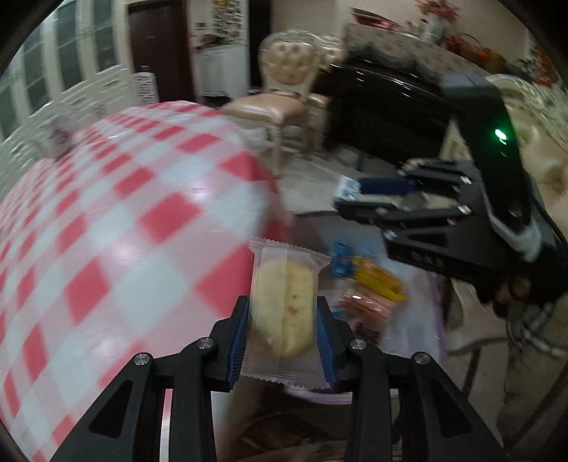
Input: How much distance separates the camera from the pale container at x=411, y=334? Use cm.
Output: 32.1 cm.
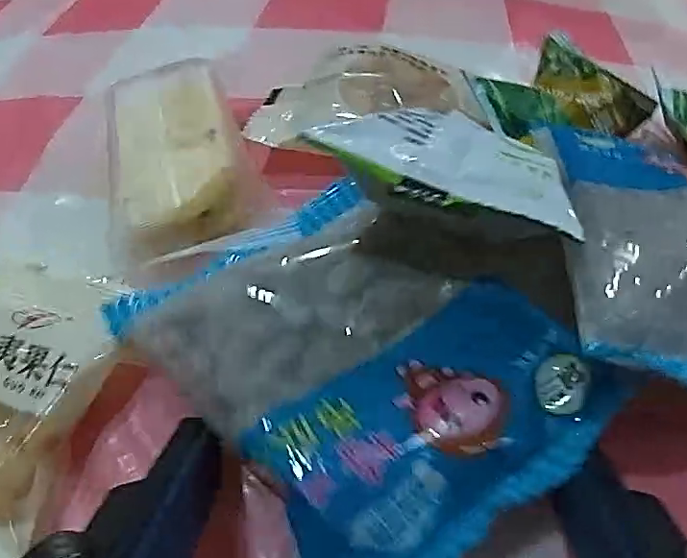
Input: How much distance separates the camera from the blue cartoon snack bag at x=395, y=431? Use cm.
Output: 10.2 cm.
